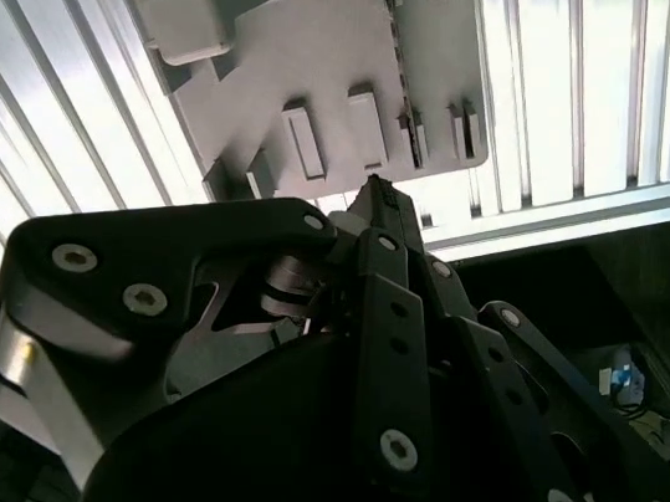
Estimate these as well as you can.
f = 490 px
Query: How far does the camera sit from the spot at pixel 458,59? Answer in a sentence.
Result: From where the picture was taken, the spot at pixel 458,59 is about 12.6 inches away.
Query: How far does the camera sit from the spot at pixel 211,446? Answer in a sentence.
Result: From where the picture was taken, the spot at pixel 211,446 is about 2.5 inches away.
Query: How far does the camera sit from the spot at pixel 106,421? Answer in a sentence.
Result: From where the picture was taken, the spot at pixel 106,421 is about 2.7 inches away.
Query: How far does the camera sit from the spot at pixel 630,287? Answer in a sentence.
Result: From where the picture was taken, the spot at pixel 630,287 is about 52.5 inches away.
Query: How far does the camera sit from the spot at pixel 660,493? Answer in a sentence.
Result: From where the picture was taken, the spot at pixel 660,493 is about 3.3 inches away.
